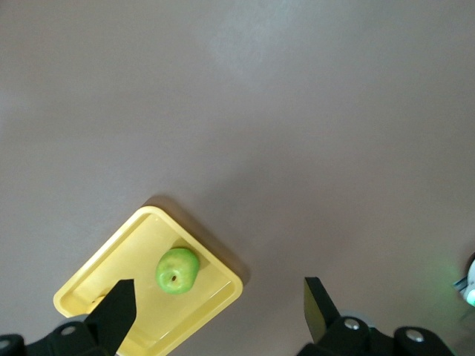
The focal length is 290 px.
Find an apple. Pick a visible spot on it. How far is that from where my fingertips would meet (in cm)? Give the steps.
Where the fingertips would meet: at (220, 283), depth ≈ 16.4 cm
Apple: at (179, 266), depth ≈ 51.2 cm
Forward = object depth - fingertip depth = 51.2 - 16.4 = 34.8 cm
Right of the fingertips ≈ -9.6 cm
Down from the fingertips ≈ 9.7 cm
Straight-line distance = sqrt(forward^2 + right^2 + down^2) = sqrt(34.8^2 + (-9.6)^2 + 9.7^2) = 37.4 cm
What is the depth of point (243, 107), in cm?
48.9
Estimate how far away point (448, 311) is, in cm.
60.8
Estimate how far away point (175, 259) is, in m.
0.516
